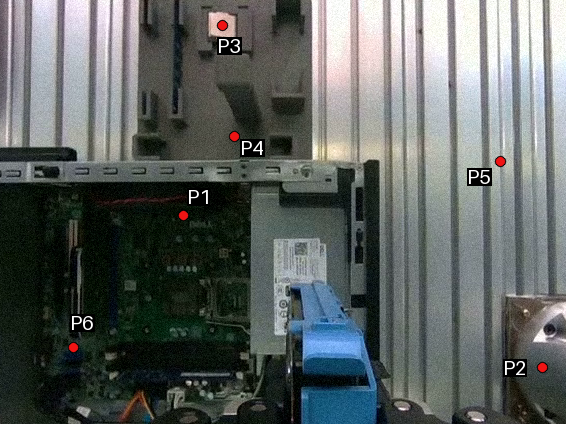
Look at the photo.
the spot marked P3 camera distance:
488 mm
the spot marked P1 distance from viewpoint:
473 mm
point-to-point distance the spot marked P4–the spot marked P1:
110 mm
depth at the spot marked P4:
489 mm
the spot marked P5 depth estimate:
490 mm
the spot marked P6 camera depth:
468 mm
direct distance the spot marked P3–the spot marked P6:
412 mm
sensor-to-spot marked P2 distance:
428 mm
